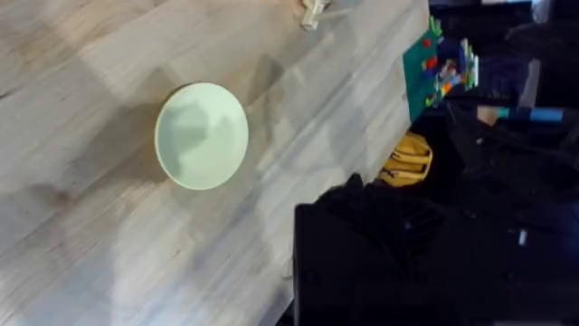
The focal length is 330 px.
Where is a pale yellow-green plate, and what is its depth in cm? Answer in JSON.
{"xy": [202, 130], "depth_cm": 35.1}
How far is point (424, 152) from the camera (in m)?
2.094
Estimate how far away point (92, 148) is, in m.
0.282
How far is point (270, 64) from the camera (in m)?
0.412
